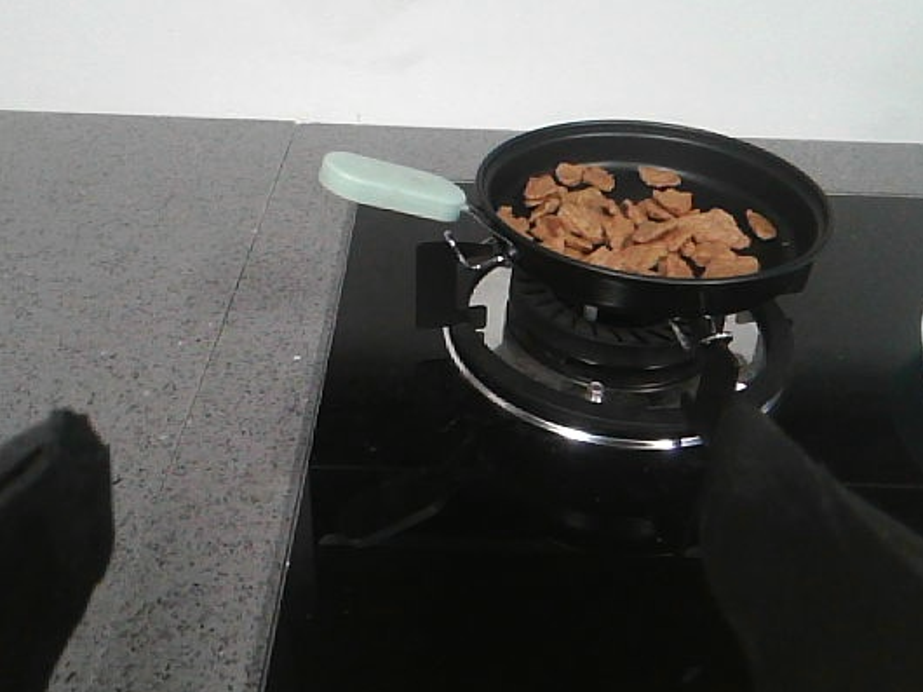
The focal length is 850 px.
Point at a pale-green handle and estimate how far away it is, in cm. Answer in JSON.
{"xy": [359, 178], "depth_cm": 34.4}
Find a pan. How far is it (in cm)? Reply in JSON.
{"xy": [735, 176], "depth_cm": 44.6}
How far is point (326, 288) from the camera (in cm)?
49.2
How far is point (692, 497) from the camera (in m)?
0.361
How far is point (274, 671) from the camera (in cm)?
29.7
